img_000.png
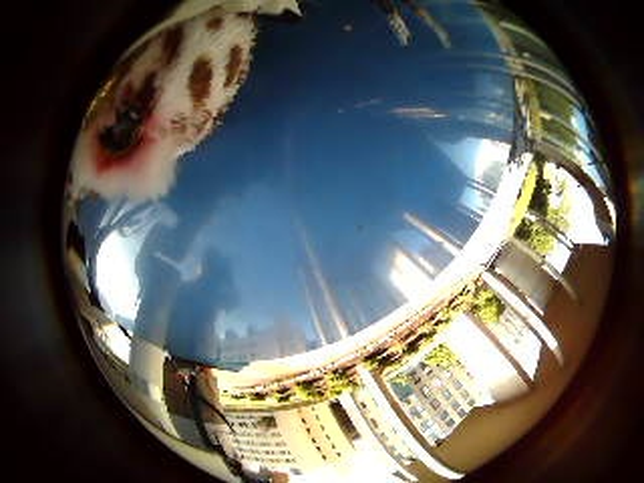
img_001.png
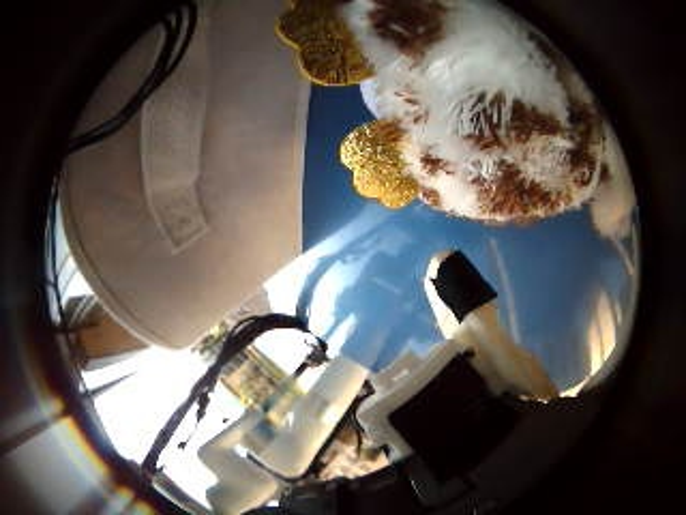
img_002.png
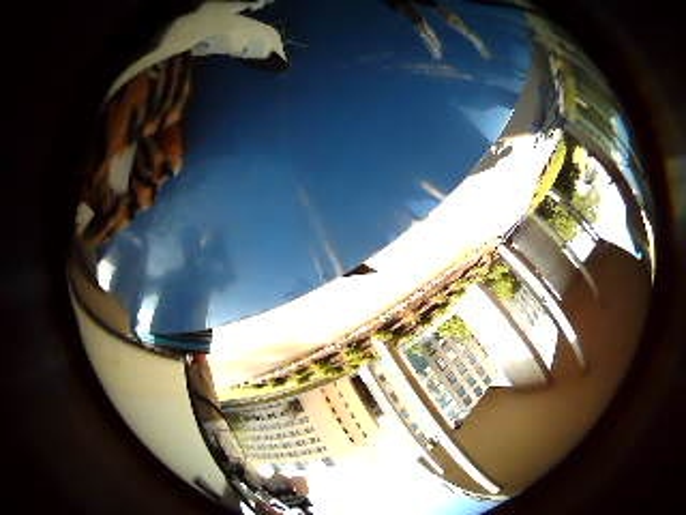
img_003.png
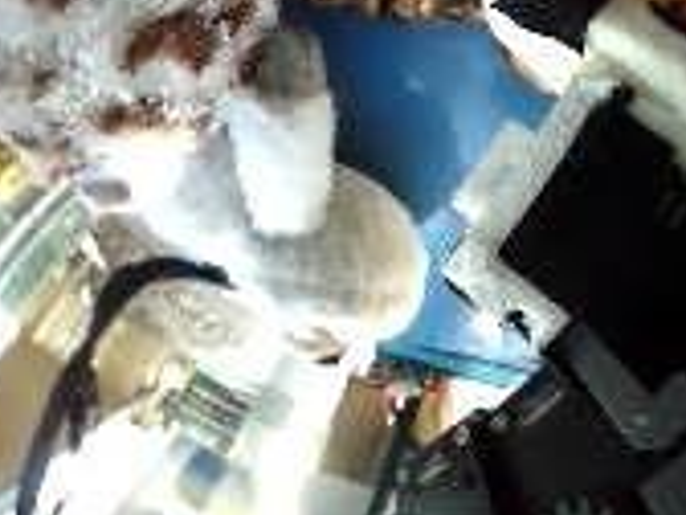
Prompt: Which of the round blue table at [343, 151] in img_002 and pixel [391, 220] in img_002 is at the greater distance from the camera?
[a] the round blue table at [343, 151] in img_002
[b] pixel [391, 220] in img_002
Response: b

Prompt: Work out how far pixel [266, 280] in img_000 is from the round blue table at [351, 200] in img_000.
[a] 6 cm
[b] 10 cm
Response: b

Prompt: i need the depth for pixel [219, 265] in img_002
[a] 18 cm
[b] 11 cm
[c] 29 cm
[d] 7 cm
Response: b

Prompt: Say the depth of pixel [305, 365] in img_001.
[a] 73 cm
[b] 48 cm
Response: a

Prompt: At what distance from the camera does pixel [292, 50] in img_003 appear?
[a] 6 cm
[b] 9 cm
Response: a

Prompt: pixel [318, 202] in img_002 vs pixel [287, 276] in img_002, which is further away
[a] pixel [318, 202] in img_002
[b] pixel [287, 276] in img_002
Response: b

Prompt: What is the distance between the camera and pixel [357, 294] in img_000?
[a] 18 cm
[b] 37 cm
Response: a

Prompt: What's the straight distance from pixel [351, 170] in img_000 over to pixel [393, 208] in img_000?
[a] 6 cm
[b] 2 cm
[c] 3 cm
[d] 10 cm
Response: a

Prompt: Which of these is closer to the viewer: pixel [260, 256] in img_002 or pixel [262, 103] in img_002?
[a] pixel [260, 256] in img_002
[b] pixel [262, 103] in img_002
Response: b

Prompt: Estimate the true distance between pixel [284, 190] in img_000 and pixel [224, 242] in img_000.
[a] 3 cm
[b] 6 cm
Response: b

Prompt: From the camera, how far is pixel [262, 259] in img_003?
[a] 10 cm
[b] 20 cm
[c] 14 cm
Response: a

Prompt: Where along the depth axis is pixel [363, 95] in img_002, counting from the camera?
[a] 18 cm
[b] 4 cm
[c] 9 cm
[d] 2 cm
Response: c

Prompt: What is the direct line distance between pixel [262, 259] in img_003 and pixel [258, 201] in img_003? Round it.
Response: 2 cm

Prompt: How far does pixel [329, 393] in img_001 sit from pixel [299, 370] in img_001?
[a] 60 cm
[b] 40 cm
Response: a

